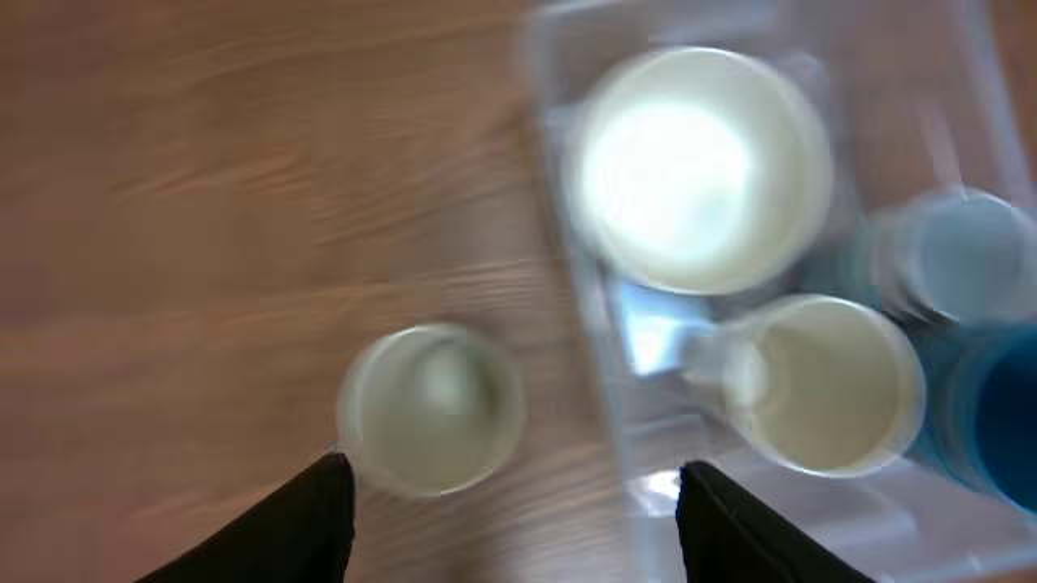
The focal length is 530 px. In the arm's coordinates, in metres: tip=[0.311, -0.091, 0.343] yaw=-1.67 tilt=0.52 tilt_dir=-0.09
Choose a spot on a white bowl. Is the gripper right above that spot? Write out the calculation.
White bowl: pixel (700, 159)
Going straight down, the gripper lands at: (522, 360)
Error right in the image ≈ 0.142 m
Error up in the image ≈ 0.162 m
Image right, in the arm's axes = (cos(yaw), sin(yaw)) = (cos(-1.67), sin(-1.67)) = (-0.099, -0.995)
Image up, in the arm's axes = (-sin(yaw), cos(yaw)) = (0.995, -0.099)
Move = error right × image right + error up × image up = 0.142 × (-0.099, -0.995) + 0.162 × (0.995, -0.099) = (0.147, -0.157) m
Goal = tip + move = (0.311, -0.091) + (0.147, -0.157) = (0.458, -0.248) m
Length of the move = √(0.147² + (-0.157)²) = 0.215 m
Lined up (within 0.02 m)? 0.215 ≥ 0.02, so no
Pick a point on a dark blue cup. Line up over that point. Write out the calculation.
Dark blue cup: pixel (977, 438)
Going straight down, the gripper lands at: (522, 360)
Error right in the image ≈ 0.214 m
Error up in the image ≈ -0.023 m
Image right, in the arm's axes = (cos(yaw), sin(yaw)) = (cos(-1.67), sin(-1.67)) = (-0.099, -0.995)
Image up, in the arm's axes = (-sin(yaw), cos(yaw)) = (0.995, -0.099)
Move = error right × image right + error up × image up = 0.214 × (-0.099, -0.995) + (-0.023) × (0.995, -0.099) = (-0.044, -0.211) m
Goal = tip + move = (0.311, -0.091) + (-0.044, -0.211) = (0.267, -0.302) m
Length of the move = √((-0.044)² + (-0.211)²) = 0.216 m
Lined up already (within 0.02 m)? 0.216 ≥ 0.02, so no
